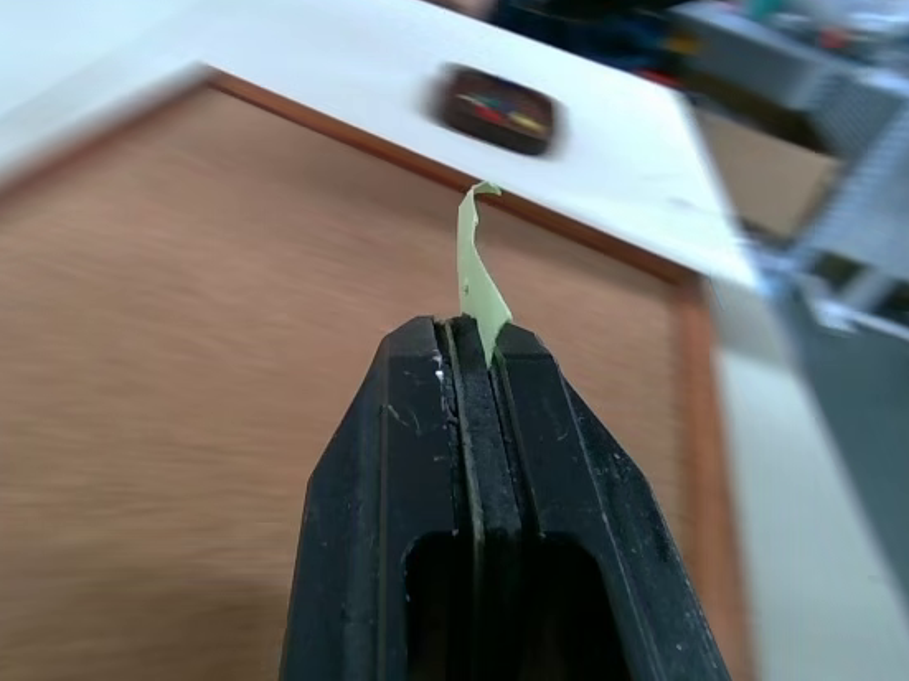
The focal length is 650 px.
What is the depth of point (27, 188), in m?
0.247
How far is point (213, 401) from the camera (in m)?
0.198
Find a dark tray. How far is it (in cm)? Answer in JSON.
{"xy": [500, 109], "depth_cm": 44.5}
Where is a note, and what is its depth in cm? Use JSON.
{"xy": [479, 277], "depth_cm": 9.9}
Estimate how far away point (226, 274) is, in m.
0.242
